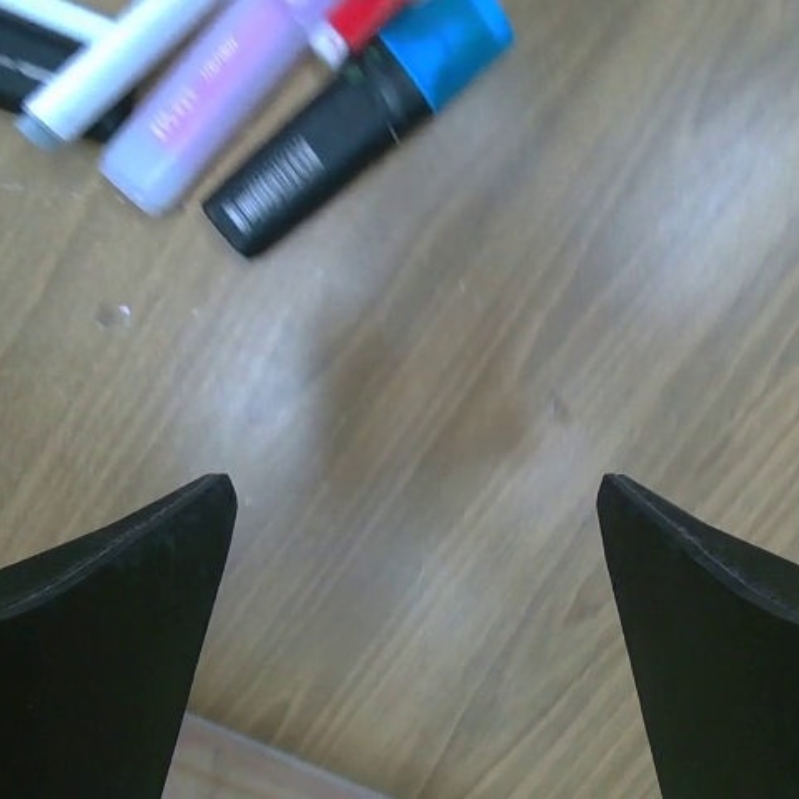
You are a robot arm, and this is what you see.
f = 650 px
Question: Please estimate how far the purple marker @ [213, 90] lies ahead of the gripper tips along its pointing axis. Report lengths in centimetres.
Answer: 11.2

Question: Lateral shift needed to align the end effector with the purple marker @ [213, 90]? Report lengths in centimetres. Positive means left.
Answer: 6.1

